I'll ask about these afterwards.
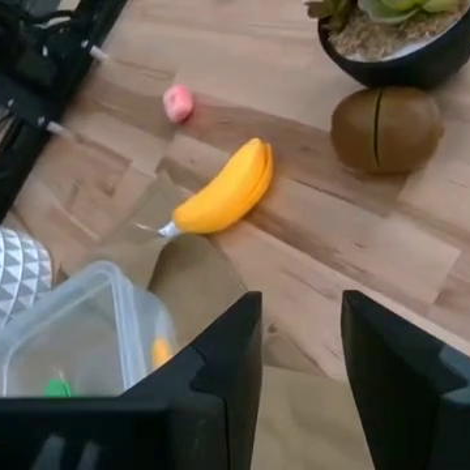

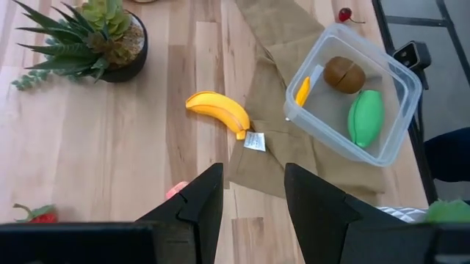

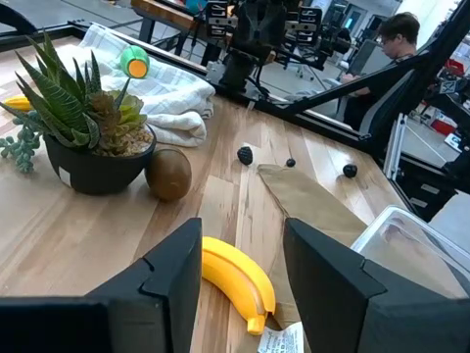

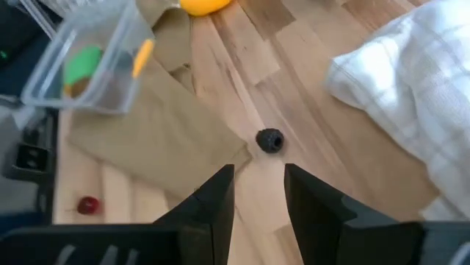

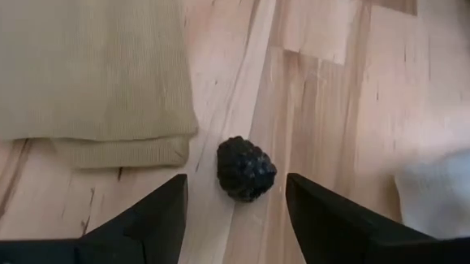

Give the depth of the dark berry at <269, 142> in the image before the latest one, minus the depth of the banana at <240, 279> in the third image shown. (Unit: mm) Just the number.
-42
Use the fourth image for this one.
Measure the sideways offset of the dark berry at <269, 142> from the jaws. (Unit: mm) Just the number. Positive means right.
16
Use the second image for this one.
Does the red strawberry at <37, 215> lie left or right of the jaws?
left
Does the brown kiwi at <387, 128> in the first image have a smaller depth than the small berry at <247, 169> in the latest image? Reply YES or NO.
NO
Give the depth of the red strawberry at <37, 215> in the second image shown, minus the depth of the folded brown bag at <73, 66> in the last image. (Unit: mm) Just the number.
148
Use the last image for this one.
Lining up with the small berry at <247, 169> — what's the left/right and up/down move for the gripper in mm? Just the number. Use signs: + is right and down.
[2, -10]
